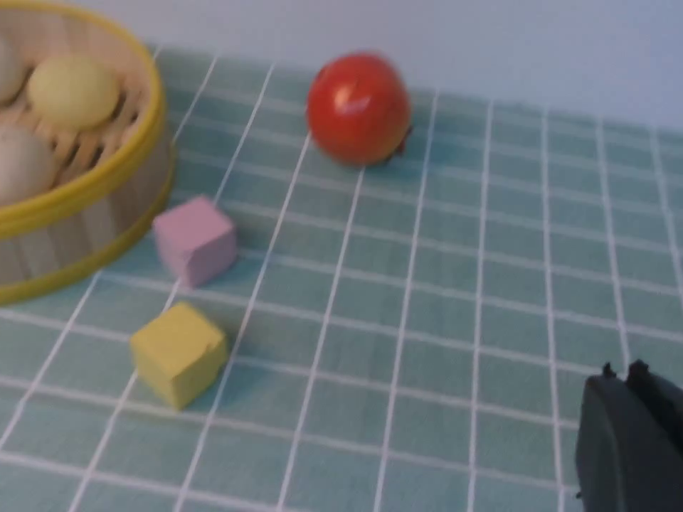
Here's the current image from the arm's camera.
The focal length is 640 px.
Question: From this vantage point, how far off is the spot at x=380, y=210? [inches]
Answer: ~18.8 inches

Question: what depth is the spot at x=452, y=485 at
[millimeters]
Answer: ~342 millimeters

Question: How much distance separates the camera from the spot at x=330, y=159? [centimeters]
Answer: ~50.9 centimeters

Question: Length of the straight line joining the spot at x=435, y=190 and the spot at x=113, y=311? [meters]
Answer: ~0.247 meters

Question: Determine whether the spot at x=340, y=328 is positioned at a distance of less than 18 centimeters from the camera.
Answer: No

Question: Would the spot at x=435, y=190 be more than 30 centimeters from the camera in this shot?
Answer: Yes

